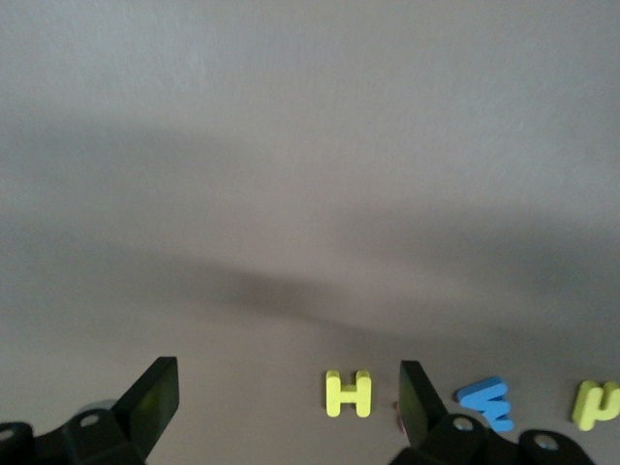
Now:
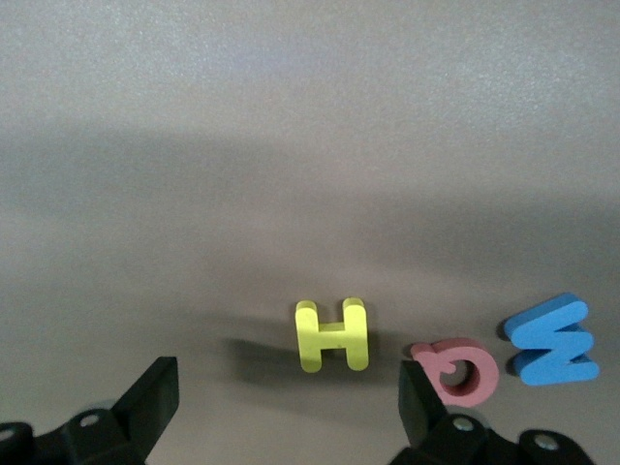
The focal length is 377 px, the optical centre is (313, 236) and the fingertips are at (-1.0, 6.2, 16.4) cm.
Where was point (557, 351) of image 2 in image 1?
[488, 412]
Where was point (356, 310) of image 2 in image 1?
[365, 380]
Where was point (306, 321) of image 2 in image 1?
[333, 385]
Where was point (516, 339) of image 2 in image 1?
[464, 403]
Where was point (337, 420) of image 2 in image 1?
[346, 449]
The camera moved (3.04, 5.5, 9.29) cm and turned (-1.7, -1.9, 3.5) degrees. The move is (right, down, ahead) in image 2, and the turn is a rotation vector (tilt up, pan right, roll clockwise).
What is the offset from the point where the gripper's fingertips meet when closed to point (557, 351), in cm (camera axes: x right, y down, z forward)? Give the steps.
Match in image 1: (488, 412)
Lens distortion: small
With the camera's turn undone = (488, 412) rotated by (1.7, 1.9, -3.5) degrees = (511, 390)
Parallax in x = 511 − 557 = -46 px
Pixels from centre = 511 − 313 = 198 px
Depth = (focal length × move right − pixels from centre × move ahead) / parallax = (377 × 3.04 − 198 × 9.29) / (-46) = (1146.08 − 1839.42) / (-46) = -693.34 / (-46) = 15.1 cm
Right of the camera ≈ 10.0 cm
Down from the camera ≈ 4.6 cm
Offset = (right, down, depth) − fingertips = (10.0, 4.6, 15.1) − (-1.0, 6.2, 16.4) = (11.0, -1.6, -1.3) cm
Would closing now pinch that exact spot? no
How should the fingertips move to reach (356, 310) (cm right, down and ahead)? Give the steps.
Match in image 1: (365, 380)
Lens distortion: small
With the camera's turn undone = (365, 380) rotated by (1.7, 1.9, -3.5) degrees = (386, 364)
Parallax in y = 364 − 310 = 54 px
Pixels from centre = 364 − 236 = 128 px
Depth = (focal length × move down − pixels from centre × move ahead) / parallax = (377 × 5.5 − 128 × 9.29) / 54 = (2073.5 − 1189.12) / 54 = 884.38 / 54 = 16.4 cm
Right of the camera = (x − centre x) × depth / focal length = (356 − 313) × 16.4 / 377 = 1.9 cm
Down from the camera = (y − centre y) × depth / focal length = (310 − 236) × 16.4 / 377 = 3.2 cm
Offset = (right, down, depth) − fingertips = (1.9, 3.2, 16.4) − (-1.0, 6.2, 16.4) = (2.9, -3.0, 0.0) cm
Would closing now pinch that exact spot? no
